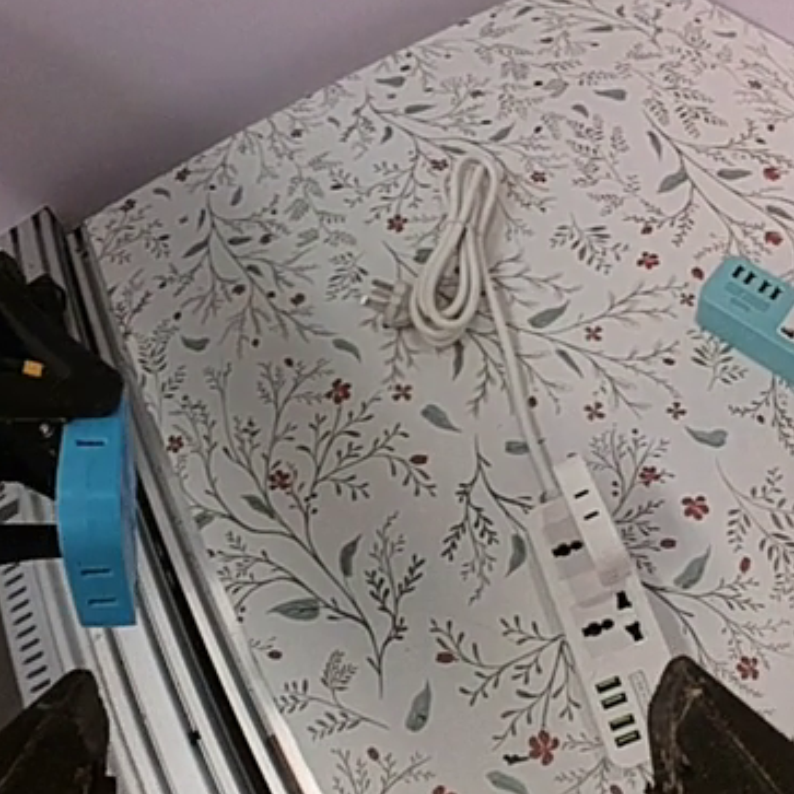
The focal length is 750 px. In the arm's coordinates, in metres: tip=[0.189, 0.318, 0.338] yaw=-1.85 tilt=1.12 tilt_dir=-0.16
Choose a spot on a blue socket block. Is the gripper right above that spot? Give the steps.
Blue socket block: at (95, 484)
Going straight down, the gripper lands at: (525, 790)
Gap right in the image ≈ -0.079 m
Gap up in the image ≈ 0.062 m
Image right, in the arm's axes = (cos(yaw), sin(yaw)) = (cos(-1.85), sin(-1.85)) = (-0.276, -0.961)
Image up, in the arm's axes = (-sin(yaw), cos(yaw)) = (0.961, -0.276)
Move = gap right × image right + gap up × image up = -0.079 × (-0.276, -0.961) + 0.062 × (0.961, -0.276) = (0.081, 0.059) m
Target = tip + move = (0.189, 0.318) + (0.081, 0.059) = (0.270, 0.377) m
Distance to move = √(0.081² + 0.059²) = 0.100 m
Lined up (within 0.02 m)? 0.100 ≥ 0.02, so no
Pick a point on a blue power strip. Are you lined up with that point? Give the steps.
Blue power strip: at (751, 309)
Going straight down, the gripper lands at: (525, 790)
Gap right in the image ≈ 0.187 m
Gap up in the image ≈ 0.268 m
Image right, in the arm's axes = (cos(yaw), sin(yaw)) = (cos(-1.85), sin(-1.85)) = (-0.276, -0.961)
Image up, in the arm's axes = (-sin(yaw), cos(yaw)) = (0.961, -0.276)
Move = gap right × image right + gap up × image up = 0.187 × (-0.276, -0.961) + 0.268 × (0.961, -0.276) = (0.206, -0.254) m
Target = tip + move = (0.189, 0.318) + (0.206, -0.254) = (0.395, 0.064) m
Distance to move = √(0.206² + (-0.254)²) = 0.327 m
Lined up (within 0.02 m)? 0.327 ≥ 0.02, so no
